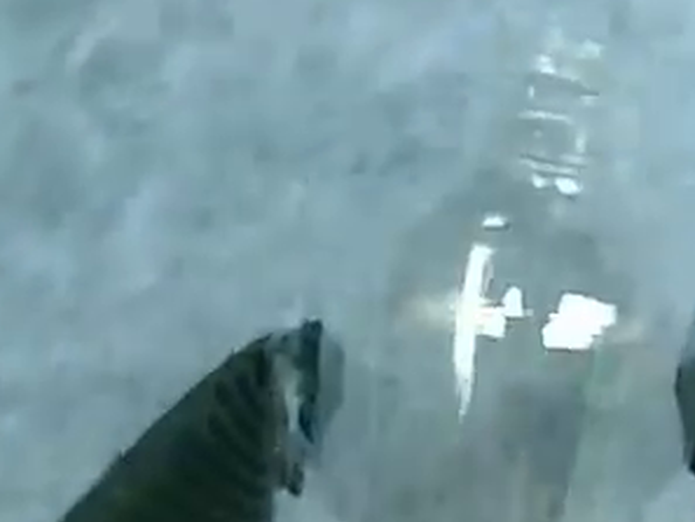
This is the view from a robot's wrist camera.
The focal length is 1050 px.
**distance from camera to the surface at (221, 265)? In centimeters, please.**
I'd estimate 13.5 cm.

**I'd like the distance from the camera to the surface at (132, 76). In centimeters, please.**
About 12.6 cm.

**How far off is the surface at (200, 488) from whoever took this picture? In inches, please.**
The depth is 3.9 in.

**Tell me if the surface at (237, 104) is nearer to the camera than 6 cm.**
No.

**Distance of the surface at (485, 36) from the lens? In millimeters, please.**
The depth is 118 mm.

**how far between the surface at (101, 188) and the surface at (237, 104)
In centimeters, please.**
Best guess: 2.0 cm.

